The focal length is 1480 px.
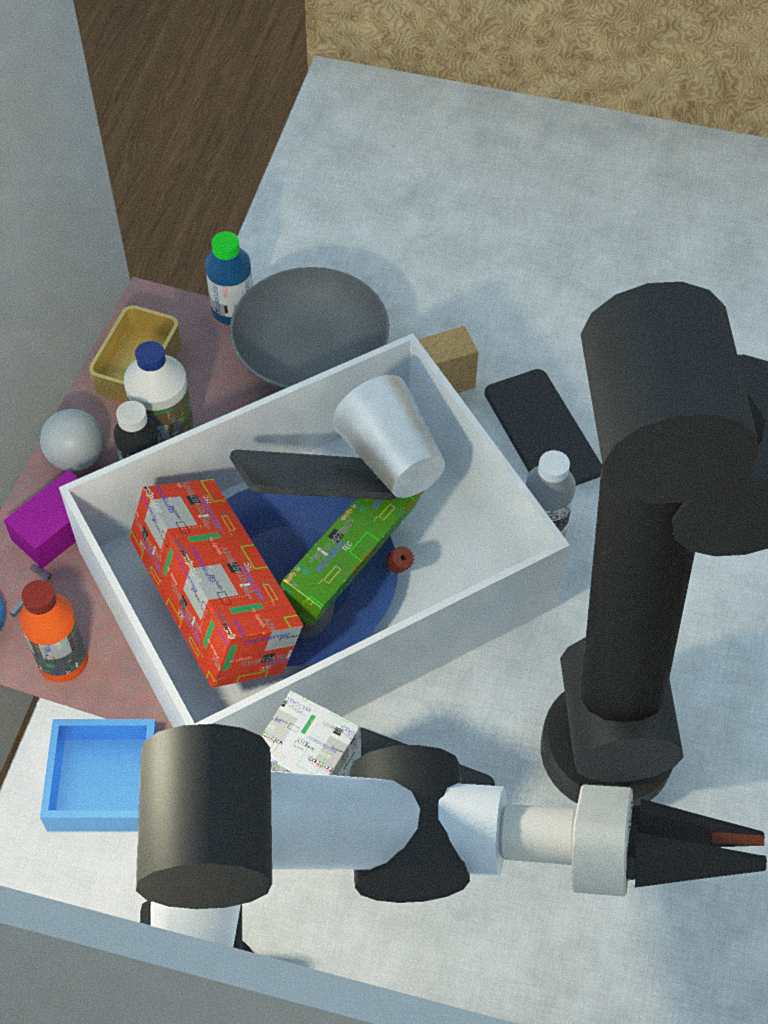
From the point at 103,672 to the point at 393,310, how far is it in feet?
1.822

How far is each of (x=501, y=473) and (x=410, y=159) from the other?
0.570 metres

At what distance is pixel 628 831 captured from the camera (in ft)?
3.443

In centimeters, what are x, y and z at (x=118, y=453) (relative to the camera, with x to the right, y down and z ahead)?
(-27.8, -6.1, 155.1)

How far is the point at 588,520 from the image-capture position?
5.165ft

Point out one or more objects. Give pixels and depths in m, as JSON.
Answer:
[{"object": "bowl", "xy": [306, 324], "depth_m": 1.711}, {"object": "bottle", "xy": [52, 632], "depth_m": 1.386}]

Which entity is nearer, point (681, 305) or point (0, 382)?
point (681, 305)

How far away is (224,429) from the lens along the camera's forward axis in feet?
4.929

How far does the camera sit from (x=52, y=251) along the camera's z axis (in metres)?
2.149

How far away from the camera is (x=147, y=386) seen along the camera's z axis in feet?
5.007

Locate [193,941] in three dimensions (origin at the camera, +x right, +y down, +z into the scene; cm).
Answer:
(-10.7, 24.0, 82.8)

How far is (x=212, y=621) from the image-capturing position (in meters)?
1.363

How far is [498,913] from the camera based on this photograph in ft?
4.406

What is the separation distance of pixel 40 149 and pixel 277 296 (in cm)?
53.8

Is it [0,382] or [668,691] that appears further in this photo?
[0,382]

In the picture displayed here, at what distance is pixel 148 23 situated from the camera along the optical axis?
11.221ft

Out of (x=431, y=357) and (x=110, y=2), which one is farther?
(x=110, y=2)

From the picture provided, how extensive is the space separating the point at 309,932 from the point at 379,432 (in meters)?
0.479
